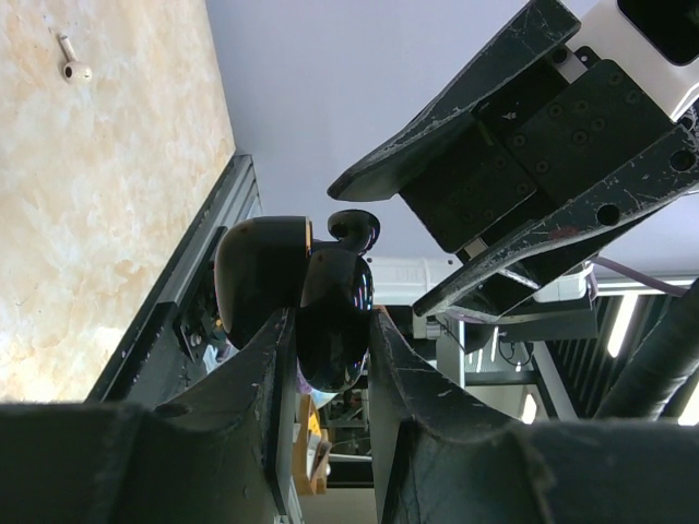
nearer the camera, point (661,185) or point (547,177): point (661,185)
point (270,21) distance from lens: 67.3 centimeters
camera range to point (330,385): 13.7 centimeters
estimated depth of point (677,87): 19.5 centimeters
camera depth of point (530,192): 20.7 centimeters
point (308,336) / point (330,385) distance: 1.7 centimeters
